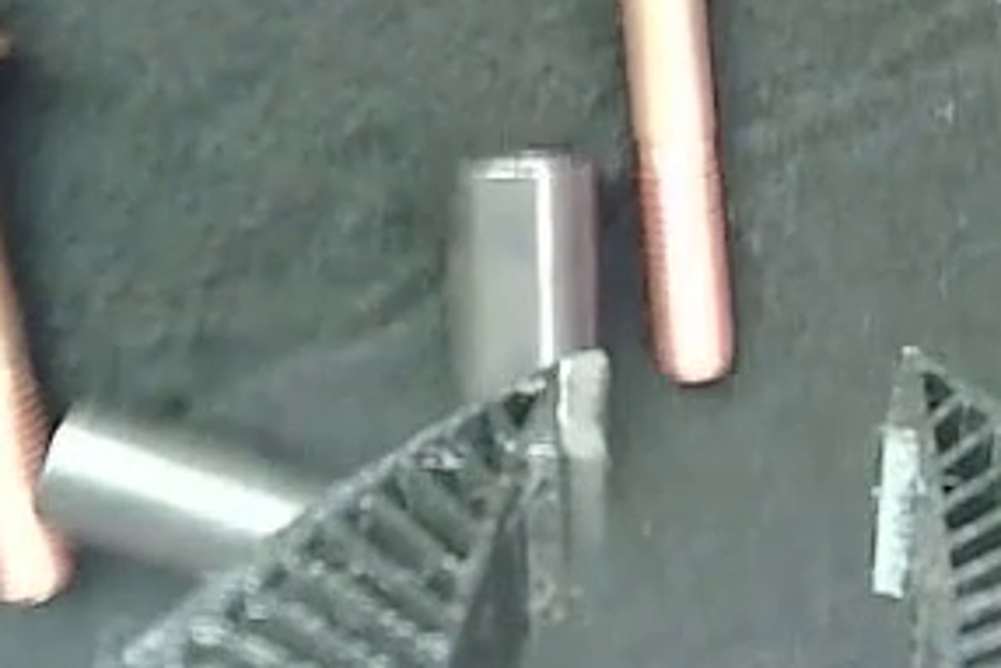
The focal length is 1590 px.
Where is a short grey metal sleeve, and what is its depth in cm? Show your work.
Location: (523, 239)
Edges: (449, 274), (596, 274)
Apparent span = 596 - 449 = 147 px
Actual span: about 1.6 cm
Distance = focal length * actual span / apparent span = 1590 * 1.6 / 147 = 17.3 cm
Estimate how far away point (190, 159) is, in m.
0.187
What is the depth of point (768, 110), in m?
0.187
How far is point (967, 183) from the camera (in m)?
0.188
